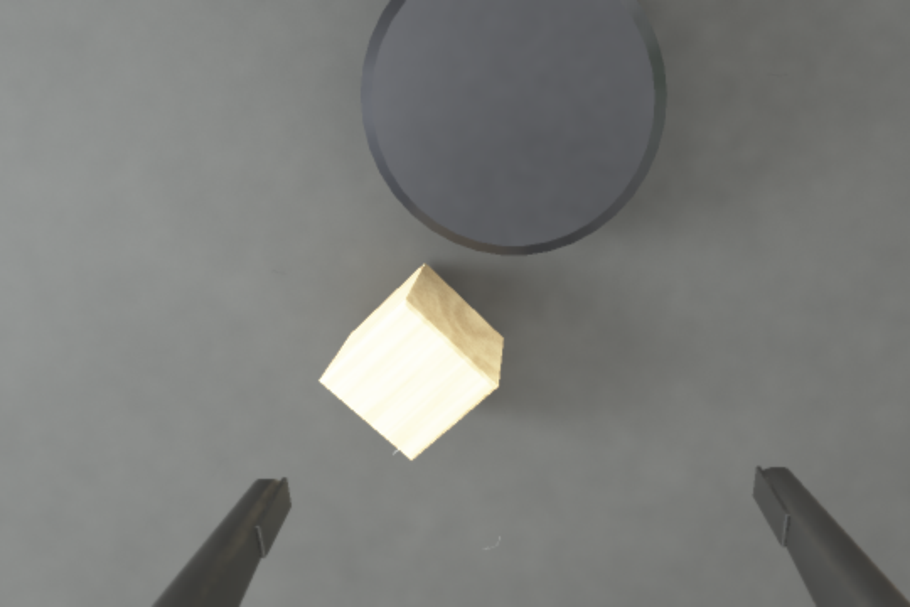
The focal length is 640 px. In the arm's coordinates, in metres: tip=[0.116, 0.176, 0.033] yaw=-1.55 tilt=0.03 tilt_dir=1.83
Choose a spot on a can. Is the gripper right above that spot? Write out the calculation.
Can: at (513, 115)
Where the gripper would land: (525, 327)
Offset right in the image ≈ -0.001 m
Offset up in the image ≈ 0.077 m
Image right, in the arm's axes = (cos(yaw), sin(yaw)) = (cos(-1.55), sin(-1.55)) = (0.021, -1.000)
Image up, in the arm's axes = (-sin(yaw), cos(yaw)) = (1.000, 0.021)
Move = offset right × image right + offset up × image up = -0.001 × (0.021, -1.000) + 0.077 × (1.000, 0.021) = (0.077, 0.003) m
Goal = tip + move = (0.116, 0.176) + (0.077, 0.003) = (0.193, 0.179) m
Length of the move = √(0.077² + 0.003²) = 0.077 m
Lined up (within 0.02 m)? 0.077 ≥ 0.02, so no
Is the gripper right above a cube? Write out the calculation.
Cube: at (417, 363)
Where the gripper would land: (525, 327)
Offset right in the image ≈ -0.033 m
Offset up in the image ≈ 0.005 m (measured in the arm's xy plane; from this camera angle, the point appears below the landing spot)
Image right, in the arm's axes = (cos(yaw), sin(yaw)) = (cos(-1.55), sin(-1.55)) = (0.021, -1.000)
Image up, in the arm's axes = (-sin(yaw), cos(yaw)) = (1.000, 0.021)
Move = offset right × image right + offset up × image up = -0.033 × (0.021, -1.000) + 0.005 × (1.000, 0.021) = (0.004, 0.033) m
Goal = tip + move = (0.116, 0.176) + (0.004, 0.033) = (0.120, 0.209) m
Length of the move = √(0.004² + 0.033²) = 0.033 m
Lined up (within 0.02 m)? 0.033 ≥ 0.02, so no
